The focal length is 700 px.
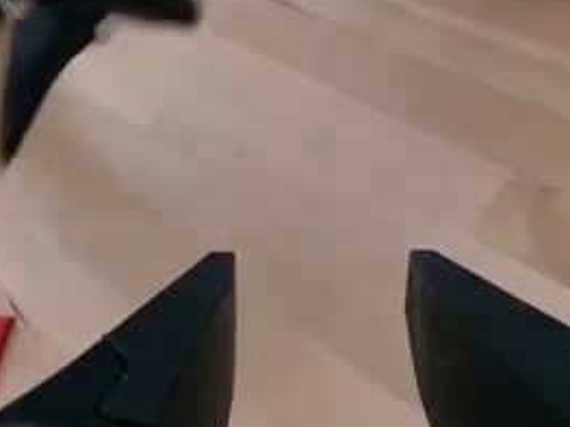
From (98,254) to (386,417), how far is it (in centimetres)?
20.8

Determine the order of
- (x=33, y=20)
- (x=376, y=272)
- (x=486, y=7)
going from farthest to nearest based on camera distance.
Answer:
(x=486, y=7)
(x=376, y=272)
(x=33, y=20)

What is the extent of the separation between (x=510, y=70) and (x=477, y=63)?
0.021 metres

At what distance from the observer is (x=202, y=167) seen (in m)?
0.462

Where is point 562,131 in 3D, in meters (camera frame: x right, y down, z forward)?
(0.158, -0.047, 0.403)

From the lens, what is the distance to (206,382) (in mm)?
79

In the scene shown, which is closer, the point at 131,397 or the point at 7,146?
the point at 131,397

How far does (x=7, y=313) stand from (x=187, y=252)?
0.122m

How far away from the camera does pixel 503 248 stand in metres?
0.375

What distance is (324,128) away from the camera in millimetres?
452

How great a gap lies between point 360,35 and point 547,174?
16.9 cm

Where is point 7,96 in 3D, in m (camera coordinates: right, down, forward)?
(-0.129, -0.055, 0.320)

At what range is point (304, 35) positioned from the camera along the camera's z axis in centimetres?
50.4

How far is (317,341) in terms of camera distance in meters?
0.375

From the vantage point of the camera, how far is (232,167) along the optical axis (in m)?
0.455

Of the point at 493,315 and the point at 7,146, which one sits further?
the point at 7,146

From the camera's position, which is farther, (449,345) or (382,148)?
(382,148)

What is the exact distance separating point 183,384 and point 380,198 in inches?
13.83

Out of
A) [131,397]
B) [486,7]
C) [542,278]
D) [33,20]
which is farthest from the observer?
[486,7]

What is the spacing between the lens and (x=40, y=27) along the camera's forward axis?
0.310 metres

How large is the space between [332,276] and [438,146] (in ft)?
0.337

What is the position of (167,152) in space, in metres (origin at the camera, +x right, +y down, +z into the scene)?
(-0.080, -0.042, 0.477)

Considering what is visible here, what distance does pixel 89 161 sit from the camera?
494 millimetres
